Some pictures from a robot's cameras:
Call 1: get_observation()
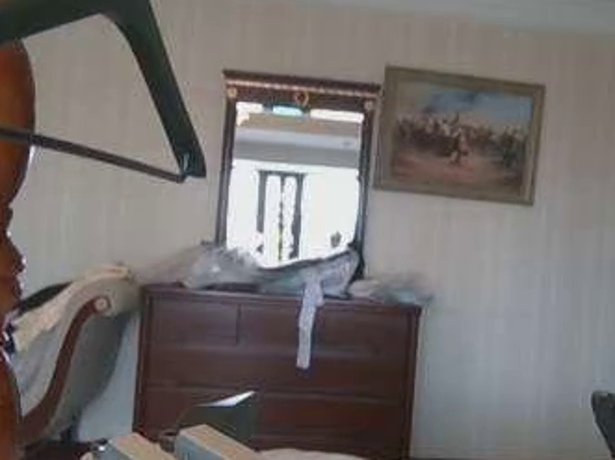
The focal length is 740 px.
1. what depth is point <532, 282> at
3.63 metres
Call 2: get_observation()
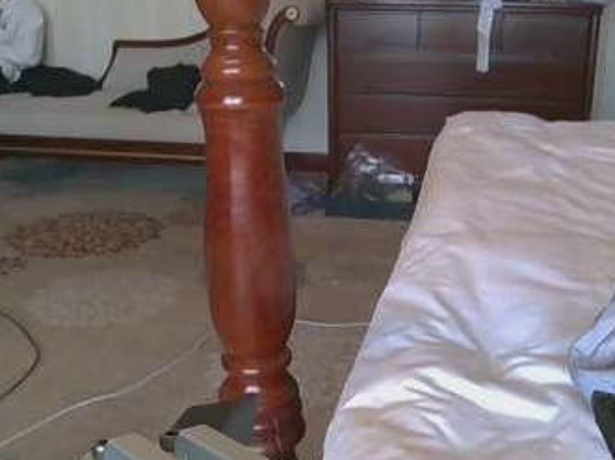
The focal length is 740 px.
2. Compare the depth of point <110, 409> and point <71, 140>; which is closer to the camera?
point <110, 409>
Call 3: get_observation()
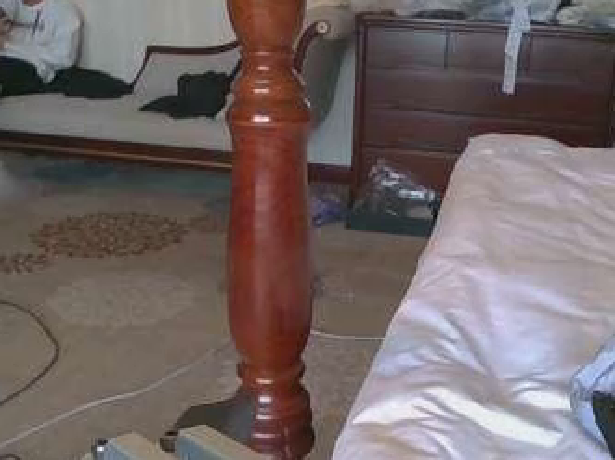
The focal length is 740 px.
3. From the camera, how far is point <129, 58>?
4.10 metres
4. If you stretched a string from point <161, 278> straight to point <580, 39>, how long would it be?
1.97 metres
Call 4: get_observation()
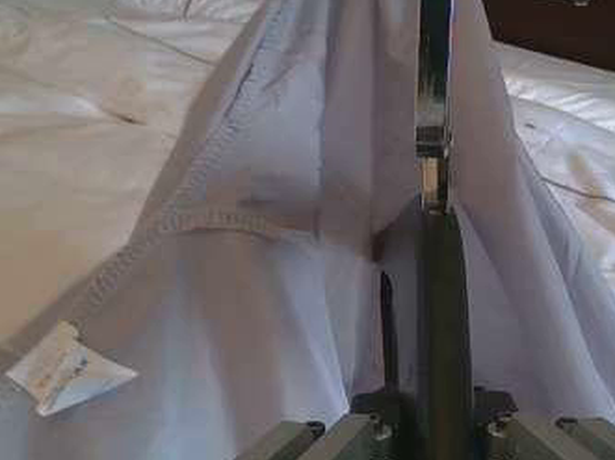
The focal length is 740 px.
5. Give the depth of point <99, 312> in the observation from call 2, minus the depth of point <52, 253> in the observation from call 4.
1.65 metres
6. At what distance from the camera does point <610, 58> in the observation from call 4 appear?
1.63 metres
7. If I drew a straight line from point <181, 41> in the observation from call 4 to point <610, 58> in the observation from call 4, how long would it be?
1.03 metres
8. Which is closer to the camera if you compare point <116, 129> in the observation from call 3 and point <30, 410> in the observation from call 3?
point <30, 410> in the observation from call 3
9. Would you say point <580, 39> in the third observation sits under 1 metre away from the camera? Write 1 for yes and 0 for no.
0
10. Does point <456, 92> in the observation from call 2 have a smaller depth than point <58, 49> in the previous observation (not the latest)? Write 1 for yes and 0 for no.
1
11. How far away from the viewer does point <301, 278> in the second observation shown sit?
2.50 metres
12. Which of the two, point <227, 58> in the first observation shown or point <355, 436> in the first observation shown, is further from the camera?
point <227, 58> in the first observation shown
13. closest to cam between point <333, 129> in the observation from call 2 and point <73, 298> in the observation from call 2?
point <73, 298> in the observation from call 2
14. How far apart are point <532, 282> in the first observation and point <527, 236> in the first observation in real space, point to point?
0.24 metres
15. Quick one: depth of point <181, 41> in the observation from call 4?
1.11 metres
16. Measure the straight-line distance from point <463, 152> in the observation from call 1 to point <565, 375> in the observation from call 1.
1.26 metres
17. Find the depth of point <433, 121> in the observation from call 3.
3.27 metres
